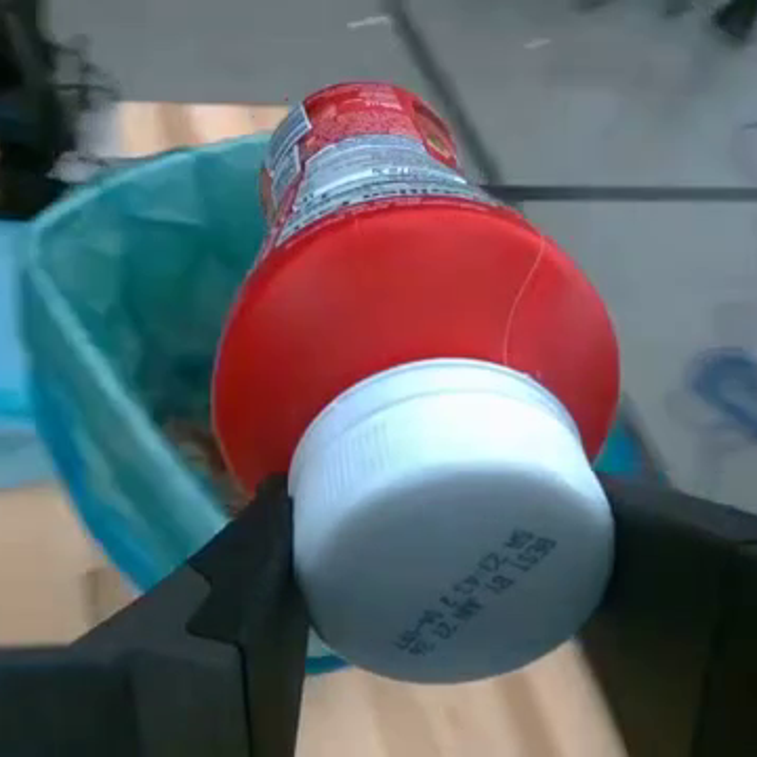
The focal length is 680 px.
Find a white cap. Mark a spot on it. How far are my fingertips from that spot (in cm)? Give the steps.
Where the fingertips would meet: at (425, 499), depth ≈ 10.9 cm
White cap: at (451, 503), depth ≈ 7.6 cm
Forward = object depth − fingertip depth = 7.6 − 10.9 = -3.3 cm
Right of the fingertips ≈ 0.0 cm
Down from the fingertips ≈ -0.5 cm
Total distance = √(forward² + right² + down²) = √((-3.3)² + 0.0² + (-0.5)²) = 3.3 cm
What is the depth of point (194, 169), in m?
0.29
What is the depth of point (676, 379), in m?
1.92
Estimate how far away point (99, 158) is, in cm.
65.4
